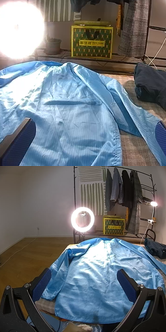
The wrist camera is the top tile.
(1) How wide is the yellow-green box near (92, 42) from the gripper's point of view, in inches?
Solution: 13.6 inches.
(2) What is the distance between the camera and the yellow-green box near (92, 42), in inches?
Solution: 45.6 inches.
